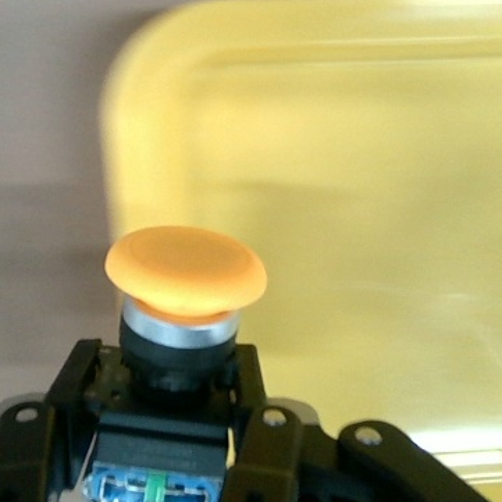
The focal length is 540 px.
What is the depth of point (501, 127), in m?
0.204
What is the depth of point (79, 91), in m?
0.190
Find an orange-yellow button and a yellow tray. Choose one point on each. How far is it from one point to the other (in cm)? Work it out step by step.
Orange-yellow button: at (191, 273), depth ≈ 13.1 cm
Yellow tray: at (426, 162), depth ≈ 20.7 cm
Difference across the image ≈ 9.4 cm
Depth difference = 20.7 - 13.1 = 7.6 cm
Straight-line distance = √(difference across the image² + depth difference²) = √(9.4² + 7.6²) = 12.1 cm
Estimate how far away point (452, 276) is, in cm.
22.7
